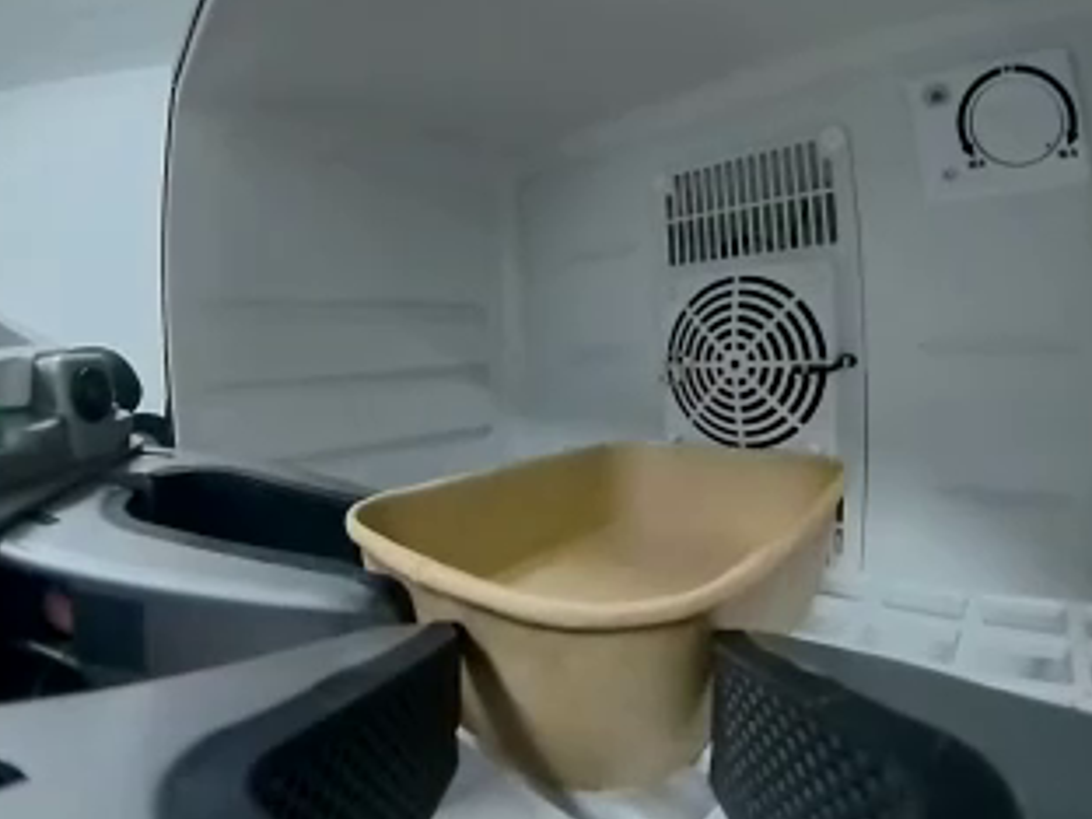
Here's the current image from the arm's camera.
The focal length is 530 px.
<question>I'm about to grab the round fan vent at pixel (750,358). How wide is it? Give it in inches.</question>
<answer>3.2 inches.</answer>
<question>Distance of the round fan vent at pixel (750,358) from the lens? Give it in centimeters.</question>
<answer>23.7 centimeters.</answer>
